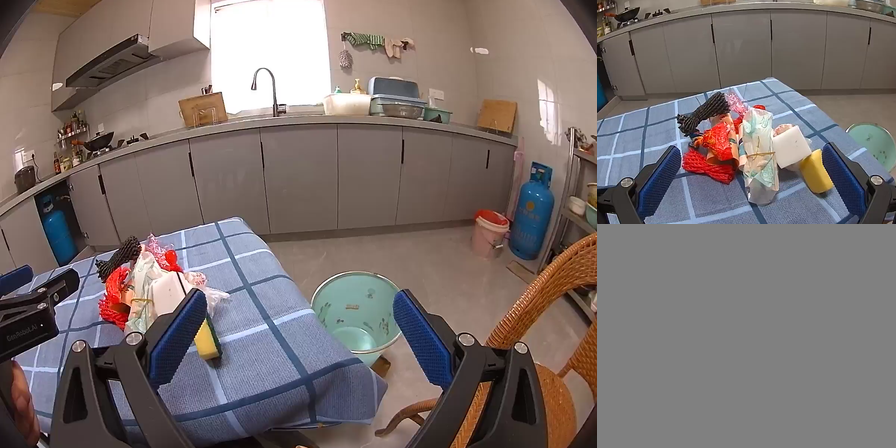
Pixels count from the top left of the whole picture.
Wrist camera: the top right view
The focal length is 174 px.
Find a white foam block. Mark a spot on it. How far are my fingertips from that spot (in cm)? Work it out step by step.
Where the fingertips would meet: at (749, 142), depth ≈ 13.1 cm
White foam block: at (791, 144), depth ≈ 26.0 cm
Forward = object depth - fingertip depth = 26.0 - 13.1 = 12.9 cm
Right of the fingertips ≈ 6.6 cm
Down from the fingertips ≈ 4.0 cm
Straight-line distance = √(forward² + right² + down²) = √(12.9² + 6.6² + 4.0²) = 15.0 cm
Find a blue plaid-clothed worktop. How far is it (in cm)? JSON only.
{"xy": [724, 221], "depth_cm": 22.3}
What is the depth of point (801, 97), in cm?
53.1
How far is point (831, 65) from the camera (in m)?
1.277
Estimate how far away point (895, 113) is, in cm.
111.1
